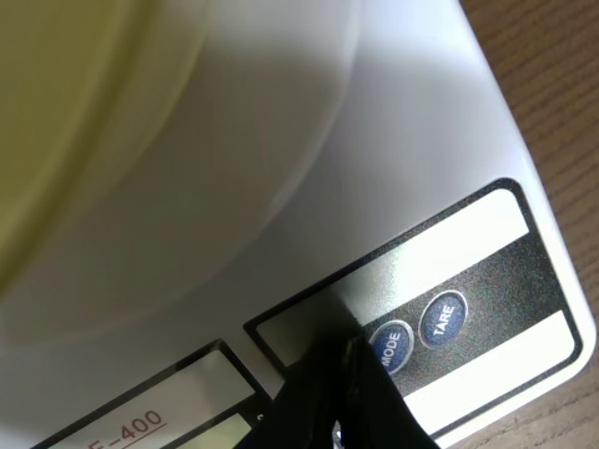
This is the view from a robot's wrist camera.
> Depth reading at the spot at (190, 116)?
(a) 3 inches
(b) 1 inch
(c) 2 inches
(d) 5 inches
(a) 3 inches
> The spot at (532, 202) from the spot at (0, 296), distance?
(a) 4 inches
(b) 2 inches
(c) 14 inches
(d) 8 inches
(a) 4 inches
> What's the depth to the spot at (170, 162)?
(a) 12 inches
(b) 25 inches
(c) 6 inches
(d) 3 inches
(d) 3 inches
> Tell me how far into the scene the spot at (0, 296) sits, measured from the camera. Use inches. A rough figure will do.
3 inches
